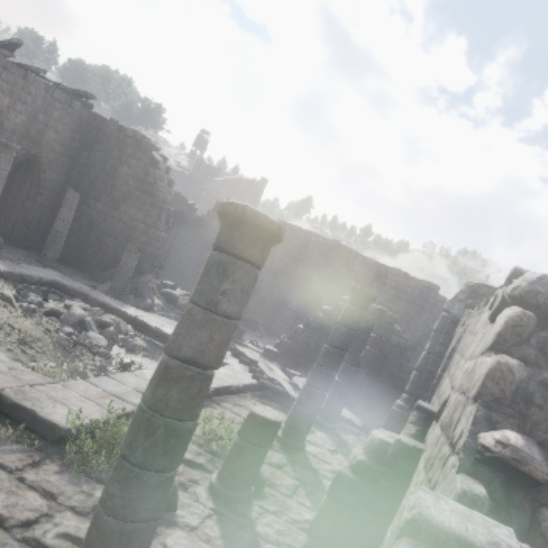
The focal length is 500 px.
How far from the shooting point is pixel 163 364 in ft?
14.9

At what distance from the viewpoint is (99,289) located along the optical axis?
828 inches

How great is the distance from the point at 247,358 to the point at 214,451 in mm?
6956

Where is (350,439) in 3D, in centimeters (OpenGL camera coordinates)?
(227, -490, -1398)

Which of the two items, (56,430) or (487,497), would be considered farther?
(56,430)

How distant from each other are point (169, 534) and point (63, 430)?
229 cm

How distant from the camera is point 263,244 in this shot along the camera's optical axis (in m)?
4.55

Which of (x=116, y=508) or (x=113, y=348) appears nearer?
(x=116, y=508)

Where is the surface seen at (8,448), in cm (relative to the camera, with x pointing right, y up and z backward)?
(-350, -239, -694)

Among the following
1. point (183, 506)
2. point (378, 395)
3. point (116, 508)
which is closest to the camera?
point (116, 508)

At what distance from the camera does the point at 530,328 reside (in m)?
3.79

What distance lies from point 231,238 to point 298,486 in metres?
6.46

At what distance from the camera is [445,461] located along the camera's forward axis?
12.0ft

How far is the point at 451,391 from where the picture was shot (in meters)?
5.97

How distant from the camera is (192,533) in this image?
6455 millimetres

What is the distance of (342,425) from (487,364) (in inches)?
487

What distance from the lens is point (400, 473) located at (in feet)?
19.2

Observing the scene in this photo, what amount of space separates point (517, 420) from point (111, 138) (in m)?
25.2

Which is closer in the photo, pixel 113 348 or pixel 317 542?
pixel 317 542

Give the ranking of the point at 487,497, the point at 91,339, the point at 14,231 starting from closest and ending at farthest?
the point at 487,497
the point at 91,339
the point at 14,231

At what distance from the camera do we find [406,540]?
1.80 m

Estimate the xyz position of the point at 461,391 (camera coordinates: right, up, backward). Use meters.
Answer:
(1.90, -1.19, -4.73)

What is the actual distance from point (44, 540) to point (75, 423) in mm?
2456
